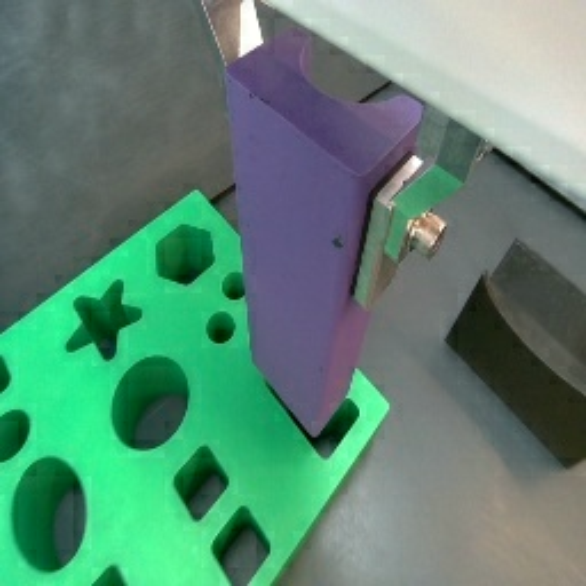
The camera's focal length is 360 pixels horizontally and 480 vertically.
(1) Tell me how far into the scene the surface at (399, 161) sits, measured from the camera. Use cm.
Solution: 11.1
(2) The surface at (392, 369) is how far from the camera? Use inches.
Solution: 12.5
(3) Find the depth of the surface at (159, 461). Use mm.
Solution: 227
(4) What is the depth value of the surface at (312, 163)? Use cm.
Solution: 10.9
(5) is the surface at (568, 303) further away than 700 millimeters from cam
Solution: no
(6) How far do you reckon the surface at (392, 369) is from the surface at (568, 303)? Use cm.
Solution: 16.6
